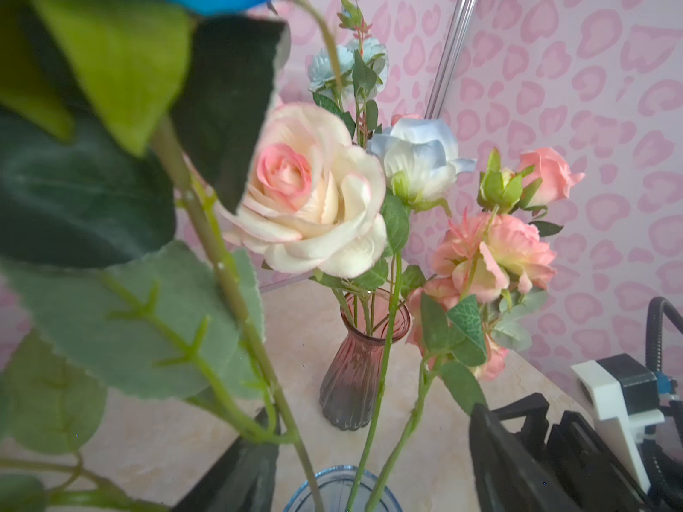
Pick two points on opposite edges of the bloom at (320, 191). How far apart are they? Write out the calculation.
Physical size: about 6.7 cm
Opposite edges: (280, 271), (349, 136)
Size in pixels = sqrt((349 - 280)^2 + (271 - 136)^2) = 152 px
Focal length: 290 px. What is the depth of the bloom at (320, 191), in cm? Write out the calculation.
Depth = focal length * physical size / size in pixels = 290 * 6.7 / 152 = 12.8 cm
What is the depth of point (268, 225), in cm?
12.5
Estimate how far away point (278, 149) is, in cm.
12.8
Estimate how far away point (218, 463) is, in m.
0.068
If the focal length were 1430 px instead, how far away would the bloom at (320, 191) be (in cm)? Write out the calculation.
Depth = focal length * physical size / size in pixels = 1430 * 6.7 / 152 = 63.0 cm
